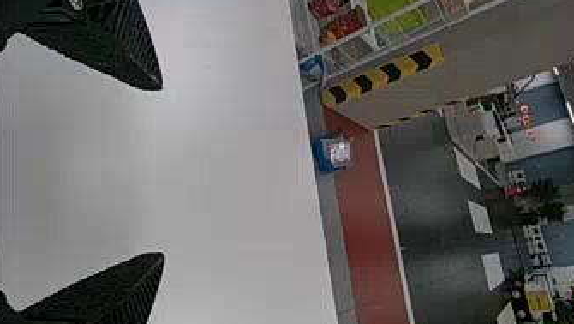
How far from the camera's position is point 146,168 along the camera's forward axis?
0.33m

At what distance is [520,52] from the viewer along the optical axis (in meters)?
2.18

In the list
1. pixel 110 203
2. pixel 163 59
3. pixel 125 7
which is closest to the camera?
pixel 125 7

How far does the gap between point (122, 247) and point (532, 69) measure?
2840mm

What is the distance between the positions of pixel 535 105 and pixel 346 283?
993.2 centimetres

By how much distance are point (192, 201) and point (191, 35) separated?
0.19 meters

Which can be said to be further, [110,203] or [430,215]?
[430,215]

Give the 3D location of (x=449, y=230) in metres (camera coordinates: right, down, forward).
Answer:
(2.127, 0.896, 4.728)

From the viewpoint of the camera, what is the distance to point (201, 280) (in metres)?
0.34

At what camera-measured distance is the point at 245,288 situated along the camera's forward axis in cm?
37.8

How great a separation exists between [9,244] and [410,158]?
169.31 inches

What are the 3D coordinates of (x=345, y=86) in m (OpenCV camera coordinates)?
(0.395, -0.507, 2.501)

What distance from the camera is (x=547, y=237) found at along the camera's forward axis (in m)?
12.45

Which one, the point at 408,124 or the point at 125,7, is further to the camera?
the point at 408,124

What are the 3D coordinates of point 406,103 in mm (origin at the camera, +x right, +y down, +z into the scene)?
(886, -429, 2710)

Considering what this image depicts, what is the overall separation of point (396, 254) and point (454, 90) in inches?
56.70

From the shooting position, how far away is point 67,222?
0.860ft

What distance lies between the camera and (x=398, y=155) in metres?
3.92

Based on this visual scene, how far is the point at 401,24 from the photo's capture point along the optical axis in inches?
64.93

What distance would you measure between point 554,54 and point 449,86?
0.63m

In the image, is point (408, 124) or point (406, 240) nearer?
point (406, 240)

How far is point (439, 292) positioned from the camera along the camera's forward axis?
12.252ft

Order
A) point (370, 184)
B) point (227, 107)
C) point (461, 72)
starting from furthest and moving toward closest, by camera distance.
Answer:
point (370, 184), point (461, 72), point (227, 107)
